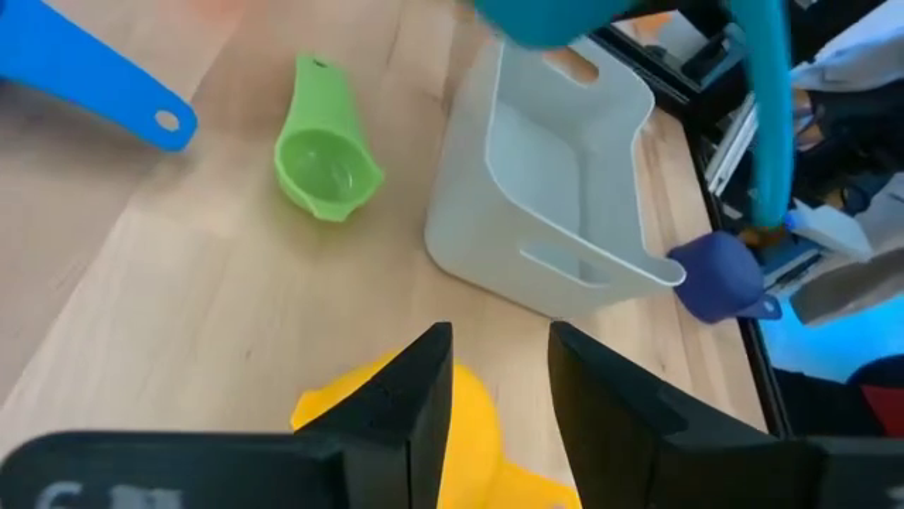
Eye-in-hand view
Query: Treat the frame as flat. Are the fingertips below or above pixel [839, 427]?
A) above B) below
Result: A)
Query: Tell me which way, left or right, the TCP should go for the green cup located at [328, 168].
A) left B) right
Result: A)
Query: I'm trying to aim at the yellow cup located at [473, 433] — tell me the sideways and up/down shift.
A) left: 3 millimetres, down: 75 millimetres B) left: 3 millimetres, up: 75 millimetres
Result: A)
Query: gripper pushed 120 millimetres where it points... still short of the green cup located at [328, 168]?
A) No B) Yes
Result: B)
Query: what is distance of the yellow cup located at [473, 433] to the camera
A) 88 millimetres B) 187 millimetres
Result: B)
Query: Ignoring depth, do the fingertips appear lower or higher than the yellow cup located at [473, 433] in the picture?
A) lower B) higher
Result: B)
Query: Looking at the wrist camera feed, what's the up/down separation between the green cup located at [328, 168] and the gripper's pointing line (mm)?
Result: Up: 15 millimetres.
